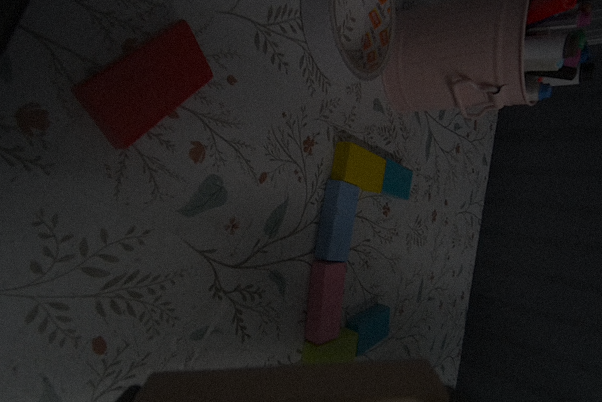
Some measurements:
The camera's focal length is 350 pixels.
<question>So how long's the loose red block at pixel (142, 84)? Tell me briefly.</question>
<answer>61 millimetres.</answer>
